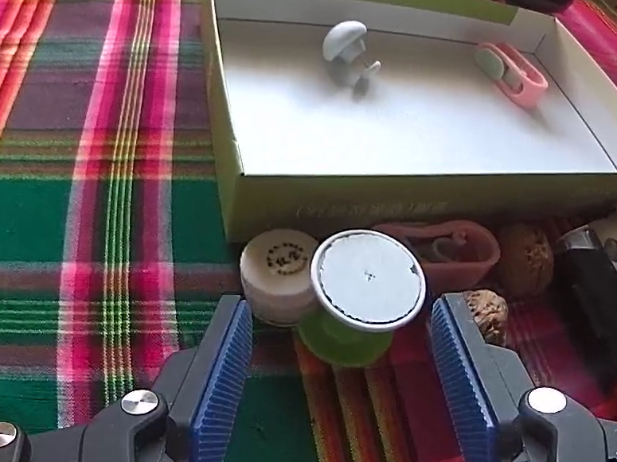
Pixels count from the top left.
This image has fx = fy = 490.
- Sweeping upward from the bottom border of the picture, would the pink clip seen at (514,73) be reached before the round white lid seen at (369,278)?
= no
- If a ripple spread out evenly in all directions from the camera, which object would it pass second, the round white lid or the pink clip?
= the pink clip
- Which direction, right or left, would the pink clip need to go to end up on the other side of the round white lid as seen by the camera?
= left
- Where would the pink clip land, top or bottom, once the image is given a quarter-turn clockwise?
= bottom
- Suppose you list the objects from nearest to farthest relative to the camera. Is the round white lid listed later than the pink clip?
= no
